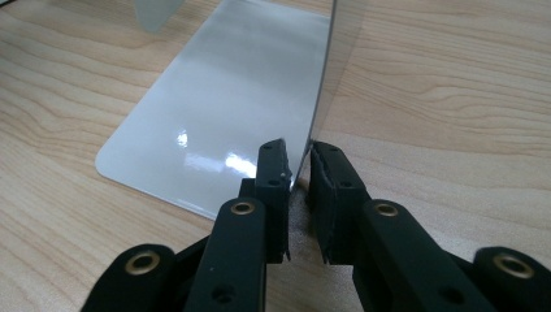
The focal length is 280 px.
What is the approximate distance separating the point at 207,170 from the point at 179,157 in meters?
0.014

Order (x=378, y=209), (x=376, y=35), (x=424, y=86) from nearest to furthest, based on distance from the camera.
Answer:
(x=378, y=209) < (x=424, y=86) < (x=376, y=35)

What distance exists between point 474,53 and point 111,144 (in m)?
0.191

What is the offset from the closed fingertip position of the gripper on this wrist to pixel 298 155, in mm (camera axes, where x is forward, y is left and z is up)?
(0, 0, 7)

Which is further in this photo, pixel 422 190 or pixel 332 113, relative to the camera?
pixel 332 113

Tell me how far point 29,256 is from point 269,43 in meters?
0.142

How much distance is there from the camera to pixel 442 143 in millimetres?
124

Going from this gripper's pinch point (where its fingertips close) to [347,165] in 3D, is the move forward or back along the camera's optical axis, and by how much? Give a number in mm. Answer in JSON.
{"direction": "back", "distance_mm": 33}

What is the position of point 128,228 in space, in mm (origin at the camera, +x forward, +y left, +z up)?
(106, 55, -27)

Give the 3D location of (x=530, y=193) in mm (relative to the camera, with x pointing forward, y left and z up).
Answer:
(112, -102, -15)

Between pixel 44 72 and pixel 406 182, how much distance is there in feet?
0.615

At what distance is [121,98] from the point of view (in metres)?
0.139

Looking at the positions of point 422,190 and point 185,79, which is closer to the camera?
point 422,190

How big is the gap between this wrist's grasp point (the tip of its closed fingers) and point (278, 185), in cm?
4.0

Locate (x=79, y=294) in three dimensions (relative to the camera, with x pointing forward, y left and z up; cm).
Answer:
(9.4, 6.6, -4.7)

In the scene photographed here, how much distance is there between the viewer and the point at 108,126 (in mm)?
130

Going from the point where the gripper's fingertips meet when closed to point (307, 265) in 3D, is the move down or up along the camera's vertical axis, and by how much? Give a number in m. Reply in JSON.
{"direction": "down", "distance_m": 0.032}

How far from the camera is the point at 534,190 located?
112 mm

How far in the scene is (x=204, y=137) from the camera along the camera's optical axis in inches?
4.94

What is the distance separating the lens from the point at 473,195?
111 millimetres

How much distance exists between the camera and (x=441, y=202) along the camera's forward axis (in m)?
0.110

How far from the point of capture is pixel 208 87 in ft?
0.461

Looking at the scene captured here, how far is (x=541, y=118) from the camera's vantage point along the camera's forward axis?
13.0 cm

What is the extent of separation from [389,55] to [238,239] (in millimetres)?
138

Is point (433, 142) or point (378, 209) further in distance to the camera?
point (433, 142)

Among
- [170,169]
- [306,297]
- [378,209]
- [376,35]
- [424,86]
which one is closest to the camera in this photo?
[378,209]

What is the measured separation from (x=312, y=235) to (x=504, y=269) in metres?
0.059
